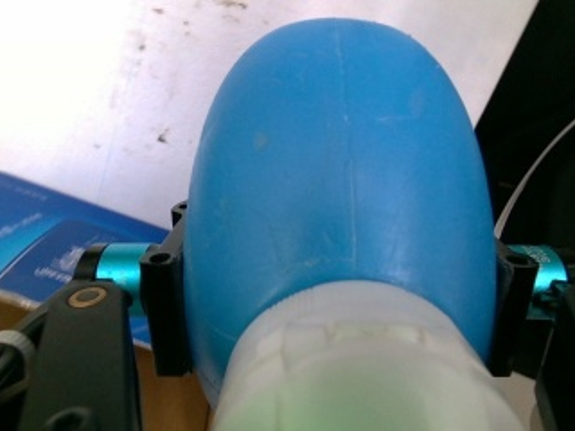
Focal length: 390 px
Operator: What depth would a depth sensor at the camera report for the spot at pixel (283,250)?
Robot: 0.072m
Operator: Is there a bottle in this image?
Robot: Yep
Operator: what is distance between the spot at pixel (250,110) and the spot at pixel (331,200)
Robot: 0.027m
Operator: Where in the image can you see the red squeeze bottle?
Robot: Red squeeze bottle not found
